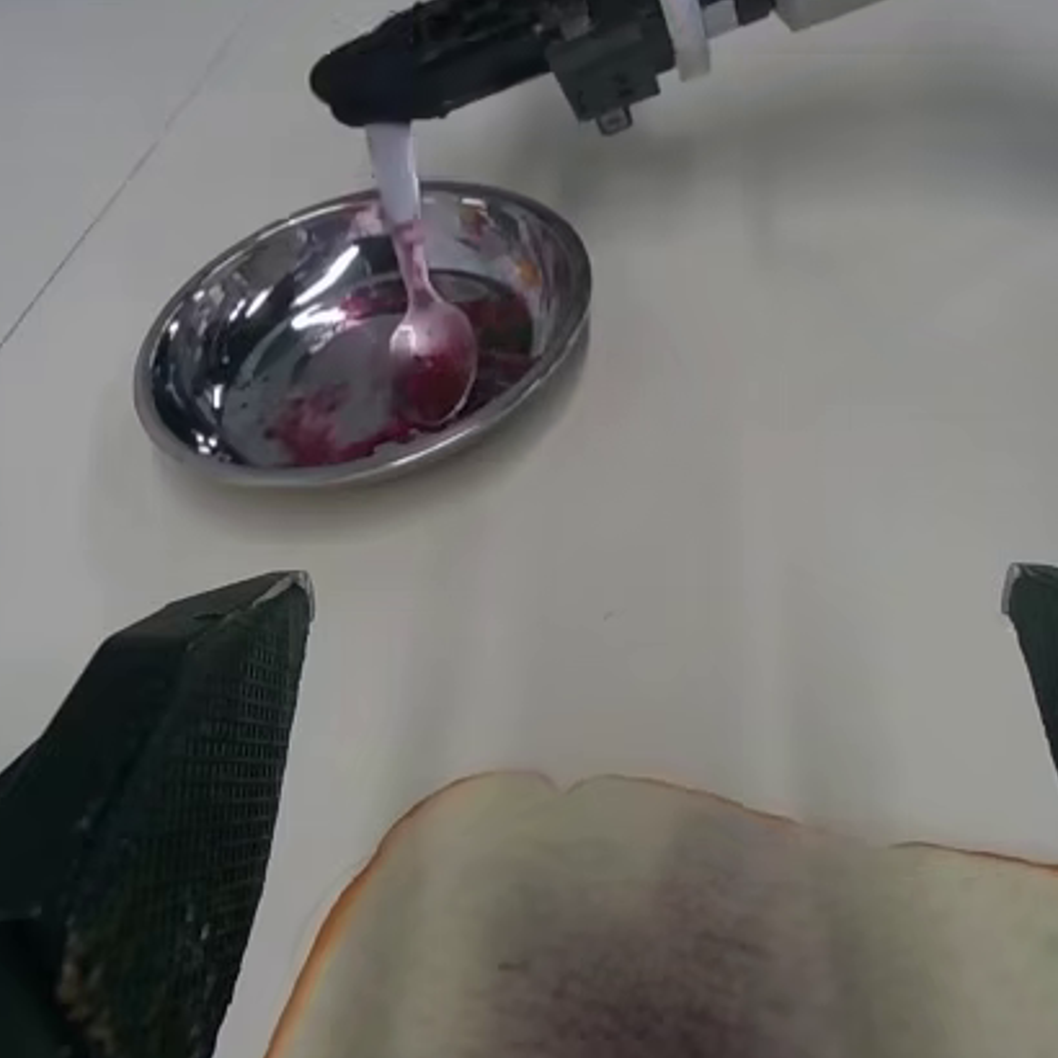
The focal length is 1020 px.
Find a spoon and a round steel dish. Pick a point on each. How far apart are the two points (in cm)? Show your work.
Spoon: at (432, 347), depth: about 31.8 cm
Round steel dish: at (282, 326), depth: about 33.6 cm
Offset in the image plane: about 5.3 cm
Depth offset = 33.6 - 31.8 = 1.8 cm
Distance = sqrt(offset in the image plane^2 + depth offset^2) = sqrt(5.3^2 + 1.8^2) = 5.6 cm
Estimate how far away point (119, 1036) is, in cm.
6.1
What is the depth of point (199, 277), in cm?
32.9
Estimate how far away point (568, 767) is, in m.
0.221
